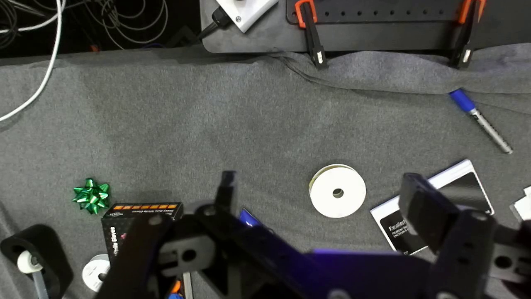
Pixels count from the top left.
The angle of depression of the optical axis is 74°.
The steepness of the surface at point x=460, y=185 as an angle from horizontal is 1°.
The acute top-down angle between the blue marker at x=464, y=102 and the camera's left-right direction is 44°.
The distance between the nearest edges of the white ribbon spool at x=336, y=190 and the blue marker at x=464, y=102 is 21 cm.
